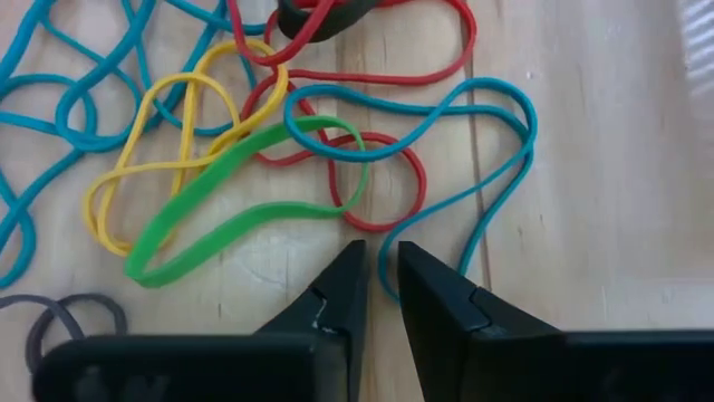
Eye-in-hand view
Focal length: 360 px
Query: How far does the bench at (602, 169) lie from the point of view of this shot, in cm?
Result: Around 11.6 centimeters.
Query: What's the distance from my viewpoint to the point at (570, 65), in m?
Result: Around 0.119 meters.
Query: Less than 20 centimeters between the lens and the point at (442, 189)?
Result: Yes.
